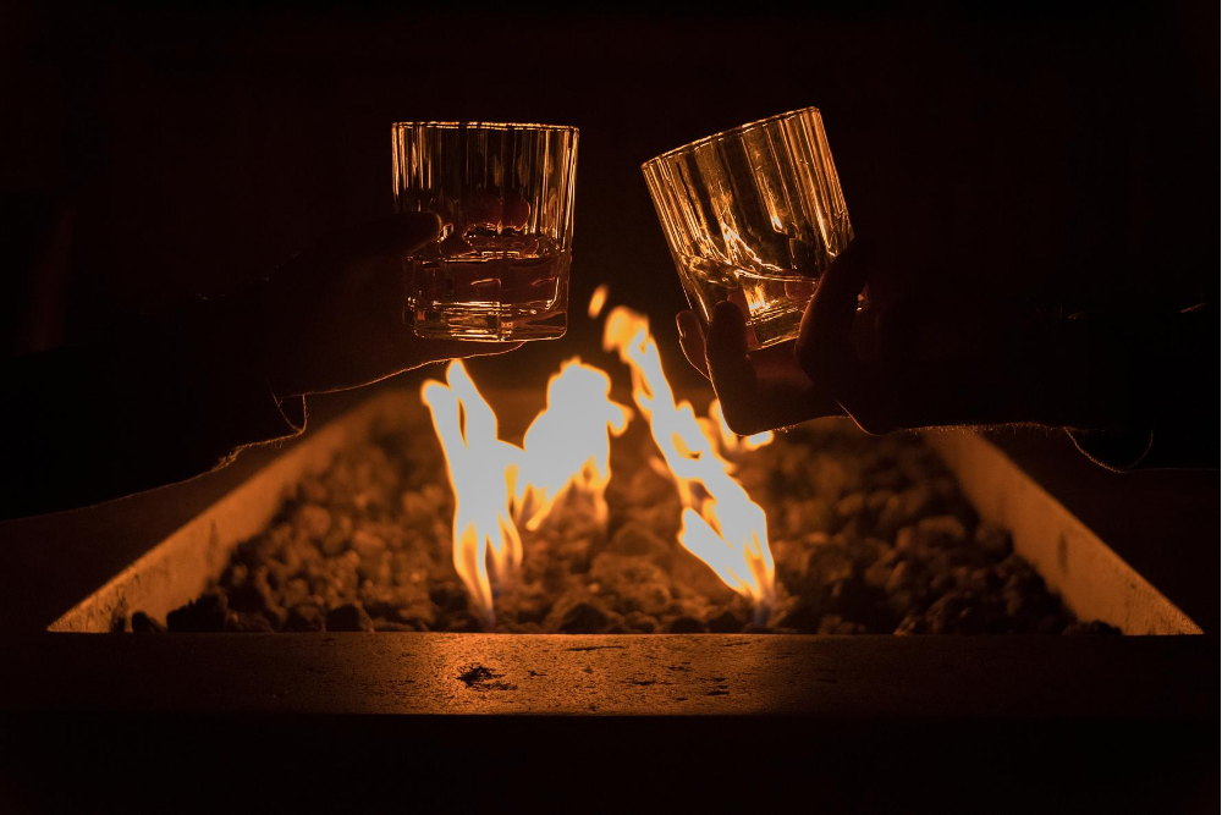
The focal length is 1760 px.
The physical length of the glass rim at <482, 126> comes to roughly 8.3 centimetres.
